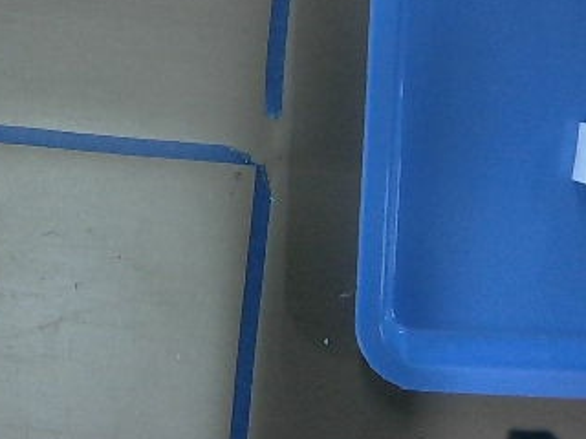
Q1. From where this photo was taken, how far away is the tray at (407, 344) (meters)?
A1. 0.489 metres.

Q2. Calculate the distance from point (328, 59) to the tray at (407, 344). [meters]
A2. 0.164 metres.

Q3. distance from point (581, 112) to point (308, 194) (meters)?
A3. 0.155 metres.

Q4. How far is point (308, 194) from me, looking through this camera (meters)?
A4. 0.484 metres.

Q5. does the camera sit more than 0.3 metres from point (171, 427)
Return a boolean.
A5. True

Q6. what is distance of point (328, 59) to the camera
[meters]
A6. 0.471 metres.

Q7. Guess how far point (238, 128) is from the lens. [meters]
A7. 0.475 metres.

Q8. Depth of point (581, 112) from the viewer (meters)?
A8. 0.486 metres.

